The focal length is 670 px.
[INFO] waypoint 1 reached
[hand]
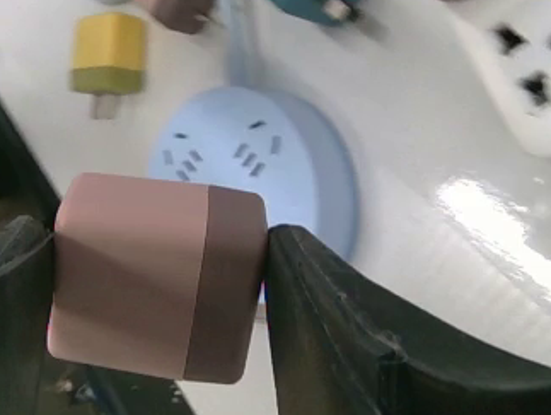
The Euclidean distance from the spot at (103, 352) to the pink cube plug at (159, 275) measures 0.02 meters.
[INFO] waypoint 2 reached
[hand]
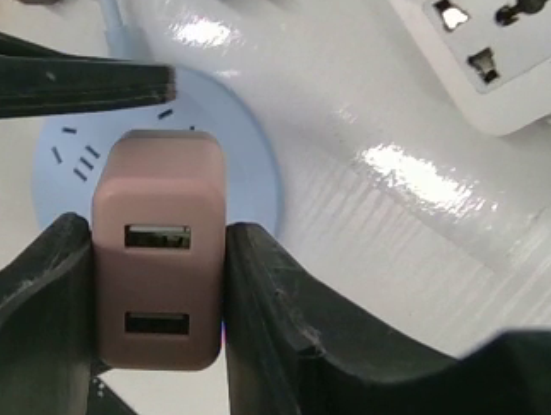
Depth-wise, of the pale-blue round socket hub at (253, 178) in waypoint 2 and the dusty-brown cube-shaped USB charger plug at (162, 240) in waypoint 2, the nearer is the dusty-brown cube-shaped USB charger plug.
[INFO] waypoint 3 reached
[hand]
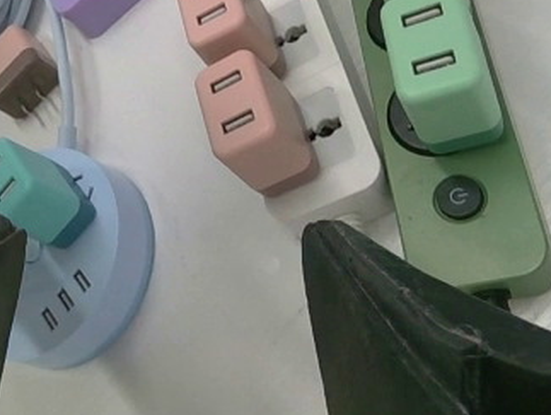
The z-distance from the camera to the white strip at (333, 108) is 0.27 meters.
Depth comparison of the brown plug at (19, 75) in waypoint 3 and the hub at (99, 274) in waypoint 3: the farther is the brown plug.
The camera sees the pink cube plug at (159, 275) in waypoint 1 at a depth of 0.14 meters.
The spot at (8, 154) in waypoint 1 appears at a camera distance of 0.47 meters.
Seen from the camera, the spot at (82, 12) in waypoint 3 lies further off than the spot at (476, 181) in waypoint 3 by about 0.13 meters.
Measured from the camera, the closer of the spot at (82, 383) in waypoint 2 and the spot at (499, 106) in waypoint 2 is the spot at (82, 383) in waypoint 2.
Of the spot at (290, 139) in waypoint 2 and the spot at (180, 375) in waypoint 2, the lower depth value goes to the spot at (290, 139) in waypoint 2.
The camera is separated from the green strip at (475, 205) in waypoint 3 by 0.24 meters.
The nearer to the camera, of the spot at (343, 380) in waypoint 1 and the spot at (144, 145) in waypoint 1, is the spot at (343, 380) in waypoint 1.
